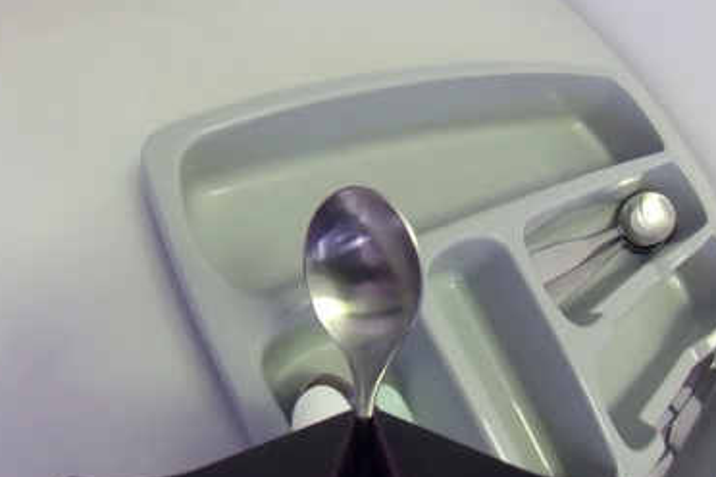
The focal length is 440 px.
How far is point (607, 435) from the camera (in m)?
0.16
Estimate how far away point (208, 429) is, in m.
0.15
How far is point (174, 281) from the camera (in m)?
0.17
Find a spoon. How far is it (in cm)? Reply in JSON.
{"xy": [362, 266], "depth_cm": 9.0}
